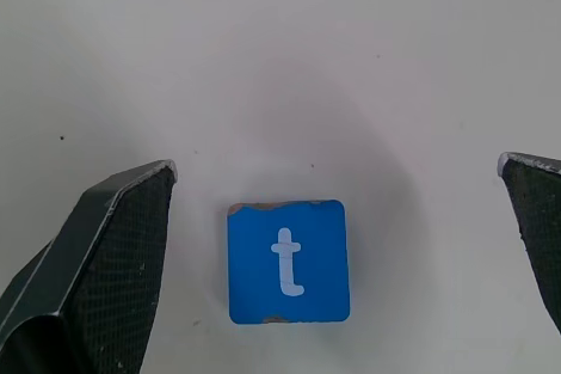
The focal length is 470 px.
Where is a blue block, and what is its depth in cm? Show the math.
Position in the image: (287, 249)
Edge pixels: (228, 264), (346, 260)
Apparent span = √((346 - 228)² + (264 - 260)²) = 118 px
True span ≈ 2.8 cm
Depth = focal length × true span / apparent span = 470 × 2.8 / 118 = 11.2 cm
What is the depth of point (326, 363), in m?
0.118
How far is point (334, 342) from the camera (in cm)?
11.9
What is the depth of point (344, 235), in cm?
11.2
